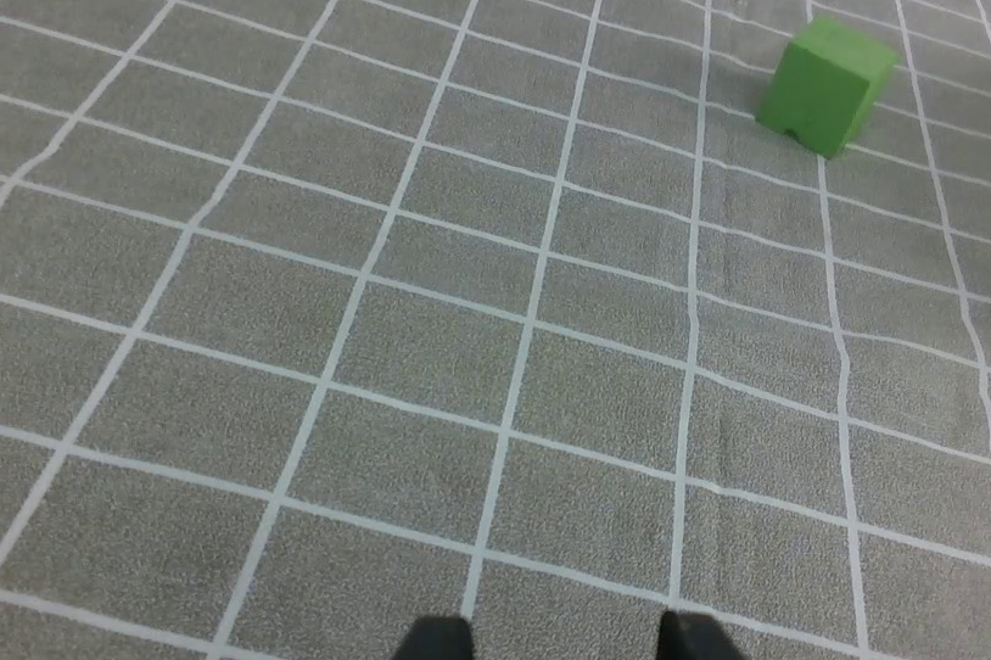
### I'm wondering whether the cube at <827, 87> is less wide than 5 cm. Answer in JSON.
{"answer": true}

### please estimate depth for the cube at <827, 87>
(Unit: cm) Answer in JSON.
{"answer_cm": 40.6}

